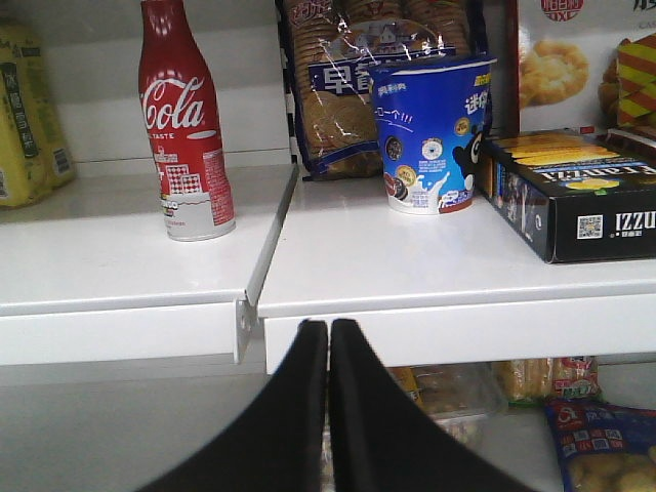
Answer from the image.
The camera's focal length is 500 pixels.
hand move to the coke at (176, 86) ... left by 98mm, up by 39mm, forward by 249mm
the black box at (577, 195) L/R of the fingertips ... right
remaining fingertip advance to the black box at (577, 195) ... 155mm
